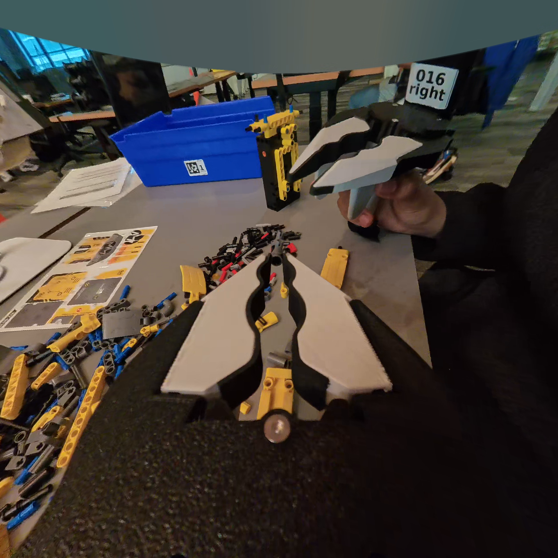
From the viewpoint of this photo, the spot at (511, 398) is 6.4 in away.
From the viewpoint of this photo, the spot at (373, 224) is 11.1 in away.
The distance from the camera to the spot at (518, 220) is 7.3 in.
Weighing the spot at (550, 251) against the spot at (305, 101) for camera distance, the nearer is the spot at (550, 251).
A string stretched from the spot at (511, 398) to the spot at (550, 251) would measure 4.0 in.
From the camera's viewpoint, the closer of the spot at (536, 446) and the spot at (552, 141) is the spot at (536, 446).
